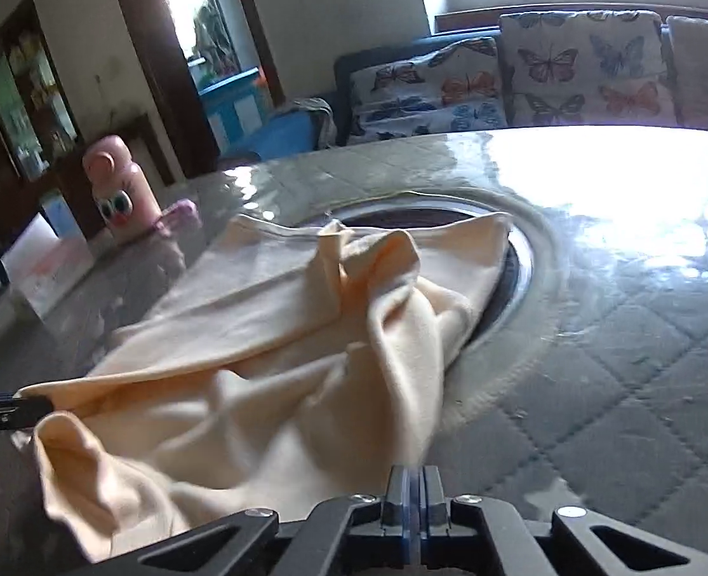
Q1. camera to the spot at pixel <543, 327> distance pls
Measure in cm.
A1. Around 26.6 cm.

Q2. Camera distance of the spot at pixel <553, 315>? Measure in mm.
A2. That's 272 mm.

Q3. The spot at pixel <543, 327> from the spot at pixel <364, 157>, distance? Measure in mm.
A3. Estimated: 426 mm.

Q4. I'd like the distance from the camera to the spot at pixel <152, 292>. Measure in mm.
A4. Around 479 mm.

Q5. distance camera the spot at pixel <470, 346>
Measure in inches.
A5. About 10.7 in.

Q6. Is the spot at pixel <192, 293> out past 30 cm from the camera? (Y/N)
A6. Y

